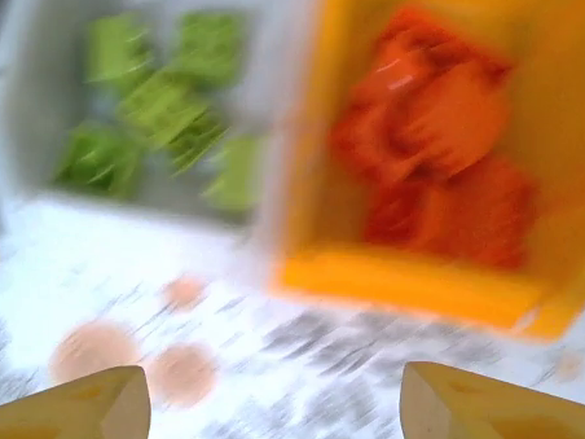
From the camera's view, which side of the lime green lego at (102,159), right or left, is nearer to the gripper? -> Right.
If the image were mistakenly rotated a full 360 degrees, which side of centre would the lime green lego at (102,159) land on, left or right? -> Left.
